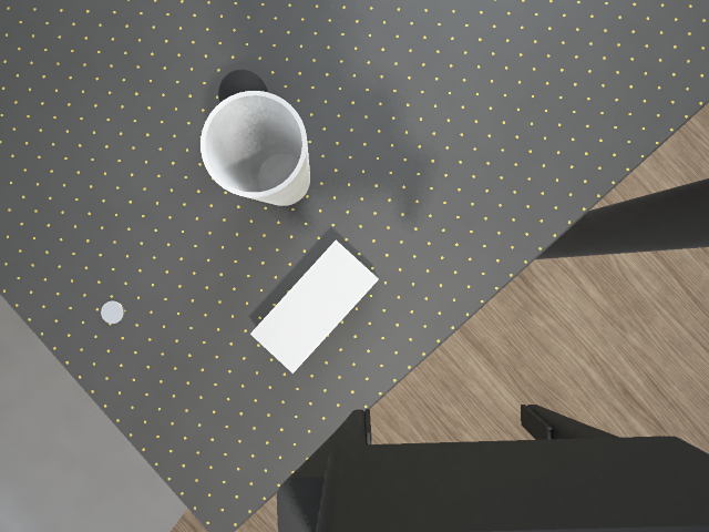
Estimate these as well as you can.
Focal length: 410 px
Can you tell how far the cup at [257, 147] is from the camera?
32.8 cm

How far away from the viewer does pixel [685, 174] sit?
127.2 cm

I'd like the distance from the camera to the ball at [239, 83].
31.9 cm

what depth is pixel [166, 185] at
35.9 cm

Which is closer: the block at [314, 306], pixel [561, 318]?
the block at [314, 306]

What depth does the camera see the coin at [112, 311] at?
35.6 cm

